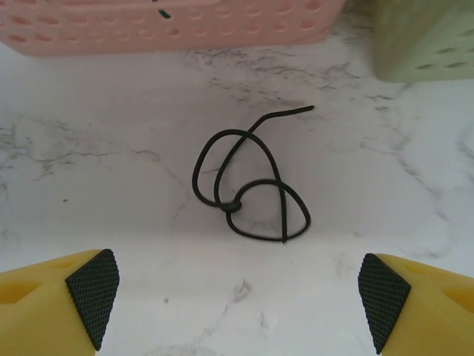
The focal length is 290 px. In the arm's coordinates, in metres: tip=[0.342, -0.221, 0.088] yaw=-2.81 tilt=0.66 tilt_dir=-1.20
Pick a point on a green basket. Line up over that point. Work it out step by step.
Green basket: at (424, 36)
Going straight down, the gripper lands at: (243, 248)
Error right in the image ~ 0.076 m
Error up in the image ~ 0.092 m
Image right, in the arm's axes = (cos(yaw), sin(yaw)) = (cos(-2.81), sin(-2.81)) = (-0.946, -0.326)
Image up, in the arm's axes = (-sin(yaw), cos(yaw)) = (0.326, -0.946)
Move = error right * image right + error up * image up = 0.076 * (-0.946, -0.326) + 0.092 * (0.326, -0.946) = (-0.042, -0.112) m
New position = tip + move = (0.342, -0.221) + (-0.042, -0.112) = (0.300, -0.333) m
Length of the move = sqrt((-0.042)**2 + (-0.112)**2) = 0.120 m
Lined up already (within 0.02 m)? 0.120 >= 0.02, so no
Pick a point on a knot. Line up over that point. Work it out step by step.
Knot: at (231, 208)
Going straight down, the gripper lands at: (243, 248)
Error right in the image ~ -0.007 m
Error up in the image ~ 0.023 m
Image right, in the arm's axes = (cos(yaw), sin(yaw)) = (cos(-2.81), sin(-2.81)) = (-0.946, -0.326)
Image up, in the arm's axes = (-sin(yaw), cos(yaw)) = (0.326, -0.946)
Move = error right * image right + error up * image up = -0.007 * (-0.946, -0.326) + 0.023 * (0.326, -0.946) = (0.014, -0.019) m
New position = tip + move = (0.342, -0.221) + (0.014, -0.019) = (0.356, -0.240) m
Length of the move = sqrt(0.014**2 + (-0.019)**2) = 0.024 m
Lined up already (within 0.02 m)? 0.024 >= 0.02, so no
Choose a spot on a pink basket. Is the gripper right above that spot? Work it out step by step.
Pink basket: at (38, 27)
Going straight down, the gripper lands at: (243, 248)
Error right in the image ~ -0.107 m
Error up in the image ~ 0.114 m
Image right, in the arm's axes = (cos(yaw), sin(yaw)) = (cos(-2.81), sin(-2.81)) = (-0.946, -0.326)
Image up, in the arm's axes = (-sin(yaw), cos(yaw)) = (0.326, -0.946)
Move = error right * image right + error up * image up = -0.107 * (-0.946, -0.326) + 0.114 * (0.326, -0.946) = (0.138, -0.073) m
New position = tip + move = (0.342, -0.221) + (0.138, -0.073) = (0.480, -0.294) m
Length of the move = sqrt(0.138**2 + (-0.073)**2) = 0.156 m
Lined up (within 0.02 m)? 0.156 >= 0.02, so no
